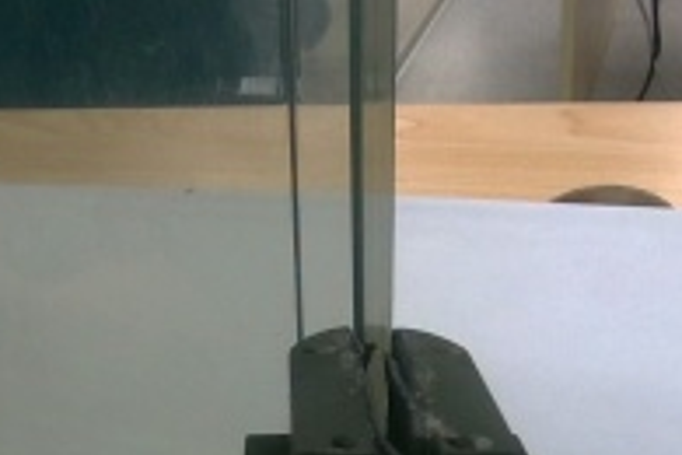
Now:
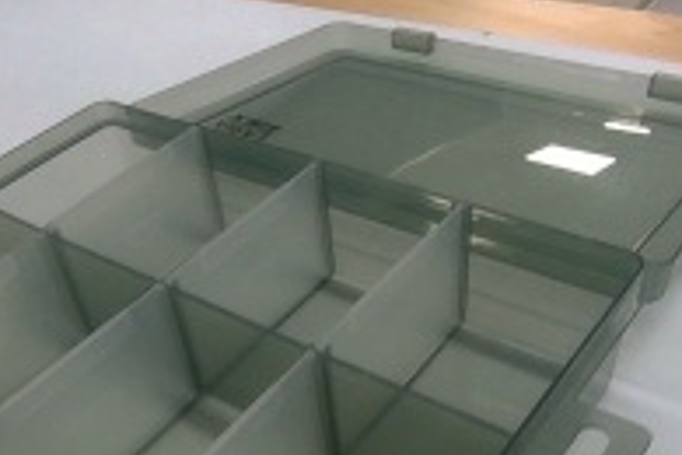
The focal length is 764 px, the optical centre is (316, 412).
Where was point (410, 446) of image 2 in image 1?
out of view
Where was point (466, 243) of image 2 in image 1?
out of view
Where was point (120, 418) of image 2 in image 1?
out of view
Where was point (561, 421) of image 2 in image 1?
out of view
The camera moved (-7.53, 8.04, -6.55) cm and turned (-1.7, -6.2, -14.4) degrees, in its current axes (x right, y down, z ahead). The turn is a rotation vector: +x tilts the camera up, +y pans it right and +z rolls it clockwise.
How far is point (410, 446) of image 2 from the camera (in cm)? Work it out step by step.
Match in image 1: out of view, so can't triangulate
Estimated depth ≈ 16.9 cm
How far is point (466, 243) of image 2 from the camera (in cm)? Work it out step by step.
Match in image 1: out of view, so can't triangulate
Estimated depth ≈ 20.4 cm
